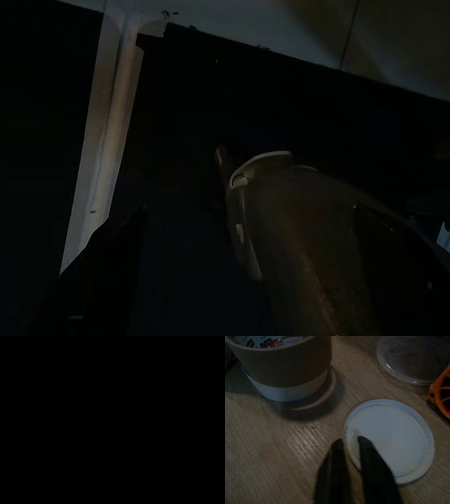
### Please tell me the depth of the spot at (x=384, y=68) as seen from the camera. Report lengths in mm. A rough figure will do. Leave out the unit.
575

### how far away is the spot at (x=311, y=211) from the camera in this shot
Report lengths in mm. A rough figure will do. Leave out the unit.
149

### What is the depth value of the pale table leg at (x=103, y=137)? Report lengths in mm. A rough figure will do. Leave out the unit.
529

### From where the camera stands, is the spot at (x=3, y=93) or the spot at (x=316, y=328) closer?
spot at (x=316, y=328)

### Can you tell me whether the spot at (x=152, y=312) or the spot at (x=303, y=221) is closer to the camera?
spot at (x=303, y=221)

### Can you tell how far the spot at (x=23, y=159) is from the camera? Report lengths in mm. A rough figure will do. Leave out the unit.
520

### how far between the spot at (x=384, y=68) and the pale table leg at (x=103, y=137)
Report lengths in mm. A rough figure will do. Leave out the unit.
462

